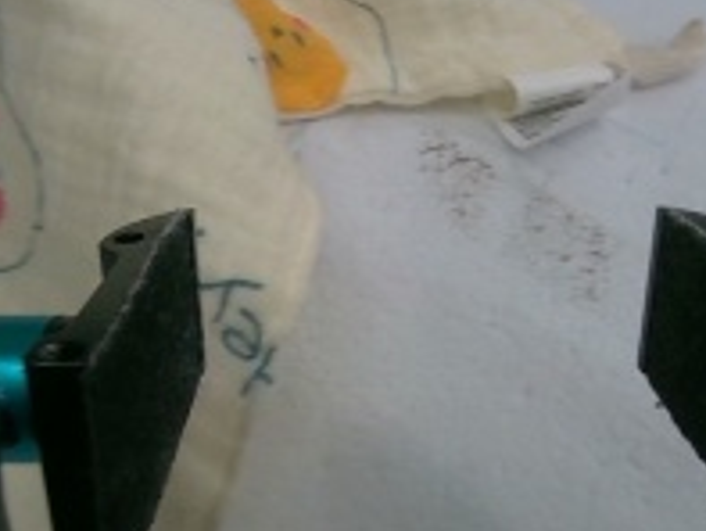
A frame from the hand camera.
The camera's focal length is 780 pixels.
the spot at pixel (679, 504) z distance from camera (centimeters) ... 14.0
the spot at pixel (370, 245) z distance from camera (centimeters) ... 16.6
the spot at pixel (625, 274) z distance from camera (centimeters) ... 16.8
